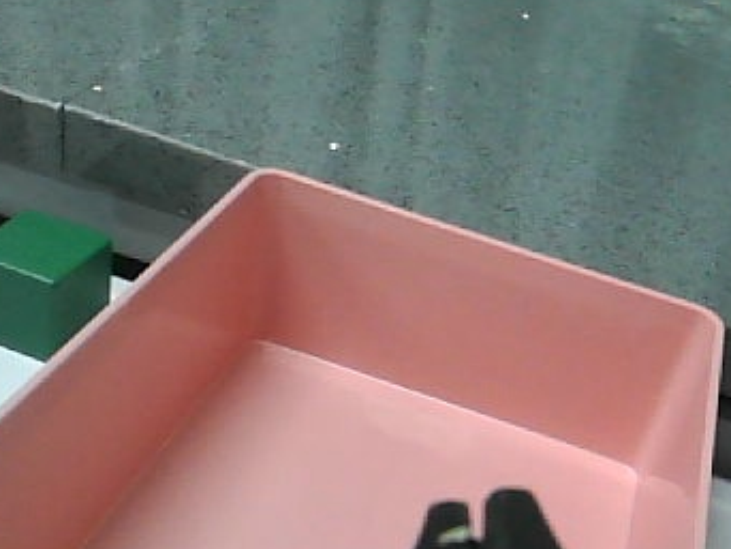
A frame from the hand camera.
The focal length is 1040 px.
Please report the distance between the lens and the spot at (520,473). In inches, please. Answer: 19.9 in
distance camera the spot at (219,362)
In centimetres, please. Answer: 52.2 cm
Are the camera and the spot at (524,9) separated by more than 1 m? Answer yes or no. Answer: No
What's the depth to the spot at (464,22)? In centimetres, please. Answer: 78.7 cm
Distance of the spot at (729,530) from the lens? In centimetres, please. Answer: 50.4 cm
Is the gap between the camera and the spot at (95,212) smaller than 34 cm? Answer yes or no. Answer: No
